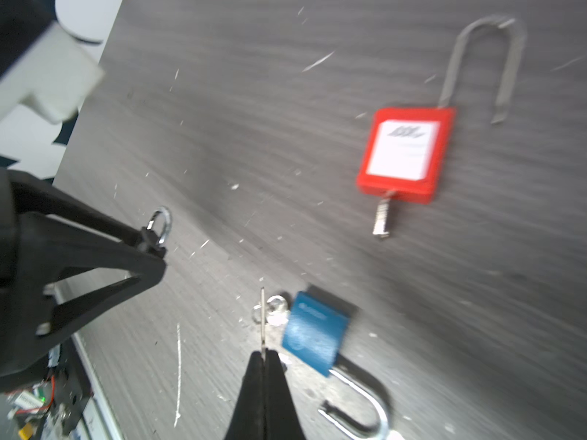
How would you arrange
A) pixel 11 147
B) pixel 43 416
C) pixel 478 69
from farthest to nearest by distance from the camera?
pixel 11 147 → pixel 43 416 → pixel 478 69

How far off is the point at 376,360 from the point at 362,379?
0.046 feet

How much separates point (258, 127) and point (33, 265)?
17.8 cm

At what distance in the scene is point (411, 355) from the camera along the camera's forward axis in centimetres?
14.6

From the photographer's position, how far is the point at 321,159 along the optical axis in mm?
189

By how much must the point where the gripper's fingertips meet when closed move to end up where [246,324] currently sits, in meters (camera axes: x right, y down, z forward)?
(-0.026, 0.026, 0.098)

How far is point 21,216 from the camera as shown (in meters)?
0.089

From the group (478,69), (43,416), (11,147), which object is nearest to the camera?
(478,69)

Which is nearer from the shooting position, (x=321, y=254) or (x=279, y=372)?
(x=279, y=372)

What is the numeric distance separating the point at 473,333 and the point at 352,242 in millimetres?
73

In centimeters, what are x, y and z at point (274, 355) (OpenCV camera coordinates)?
(-0.7, 4.5, 8.8)

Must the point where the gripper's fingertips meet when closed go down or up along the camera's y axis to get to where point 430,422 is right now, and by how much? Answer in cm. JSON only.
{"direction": "down", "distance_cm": 4.8}

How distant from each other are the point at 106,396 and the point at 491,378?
34.2 centimetres

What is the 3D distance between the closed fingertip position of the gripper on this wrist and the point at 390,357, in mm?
91

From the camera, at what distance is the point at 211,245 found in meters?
0.219

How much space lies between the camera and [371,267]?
0.162 metres

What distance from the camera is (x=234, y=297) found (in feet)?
0.655

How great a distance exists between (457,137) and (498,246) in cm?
6.0

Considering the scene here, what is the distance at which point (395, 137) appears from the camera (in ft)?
0.489

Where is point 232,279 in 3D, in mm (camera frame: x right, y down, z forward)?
(-52, 48, 204)

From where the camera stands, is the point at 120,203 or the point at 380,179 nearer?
the point at 380,179

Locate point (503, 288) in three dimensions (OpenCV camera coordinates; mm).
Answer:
(103, 32, 136)

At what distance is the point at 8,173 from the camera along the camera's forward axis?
0.113 m

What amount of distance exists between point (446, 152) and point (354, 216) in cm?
6.2

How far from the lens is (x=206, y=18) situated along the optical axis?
28.1cm

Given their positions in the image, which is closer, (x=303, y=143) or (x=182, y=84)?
(x=303, y=143)

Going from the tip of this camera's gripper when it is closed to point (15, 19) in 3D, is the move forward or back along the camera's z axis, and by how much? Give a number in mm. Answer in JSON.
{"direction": "back", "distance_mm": 21}
